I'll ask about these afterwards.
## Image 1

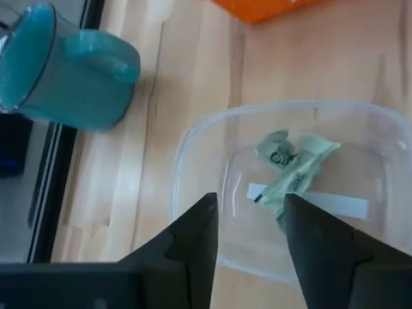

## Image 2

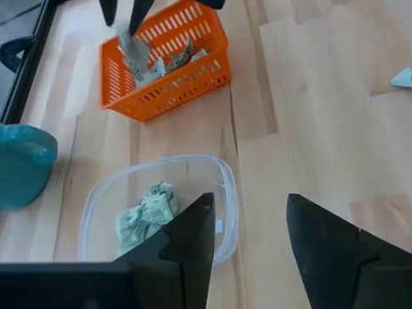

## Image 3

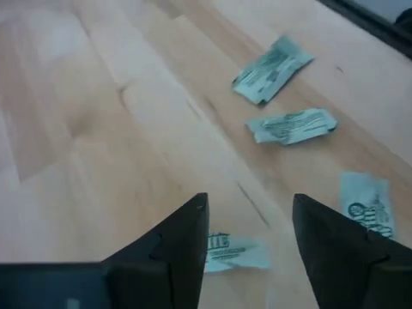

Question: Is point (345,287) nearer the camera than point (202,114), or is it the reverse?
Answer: point (345,287)

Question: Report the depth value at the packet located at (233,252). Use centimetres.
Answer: 13.9

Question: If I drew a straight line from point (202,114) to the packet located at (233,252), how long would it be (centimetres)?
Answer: 10.0

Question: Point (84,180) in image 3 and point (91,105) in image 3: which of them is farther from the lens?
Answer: point (91,105) in image 3

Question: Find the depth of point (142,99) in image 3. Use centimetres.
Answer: 21.8

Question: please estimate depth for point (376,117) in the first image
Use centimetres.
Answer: 17.1

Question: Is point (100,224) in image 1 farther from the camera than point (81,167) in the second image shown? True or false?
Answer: False

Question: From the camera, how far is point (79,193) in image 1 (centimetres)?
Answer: 33.8

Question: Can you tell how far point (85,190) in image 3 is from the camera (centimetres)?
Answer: 18.8

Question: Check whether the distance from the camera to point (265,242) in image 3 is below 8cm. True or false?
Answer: False

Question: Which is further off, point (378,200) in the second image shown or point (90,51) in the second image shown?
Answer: point (90,51) in the second image shown

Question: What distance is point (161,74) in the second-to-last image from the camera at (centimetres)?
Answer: 35.0

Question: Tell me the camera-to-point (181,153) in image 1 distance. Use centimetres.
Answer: 26.0

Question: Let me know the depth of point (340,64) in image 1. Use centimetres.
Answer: 19.2

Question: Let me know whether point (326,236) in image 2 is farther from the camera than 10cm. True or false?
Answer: False

